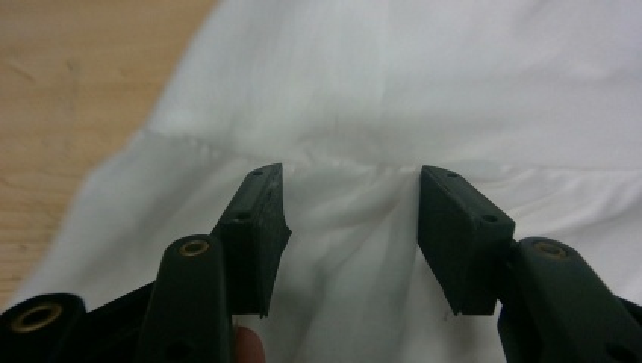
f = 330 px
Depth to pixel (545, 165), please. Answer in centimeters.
10.7 cm
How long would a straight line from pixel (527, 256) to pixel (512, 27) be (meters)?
0.117 m
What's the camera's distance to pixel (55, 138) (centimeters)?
13.5 cm
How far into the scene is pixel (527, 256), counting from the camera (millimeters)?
67 mm
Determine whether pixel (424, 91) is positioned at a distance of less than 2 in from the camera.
No
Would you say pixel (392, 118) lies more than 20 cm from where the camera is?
No
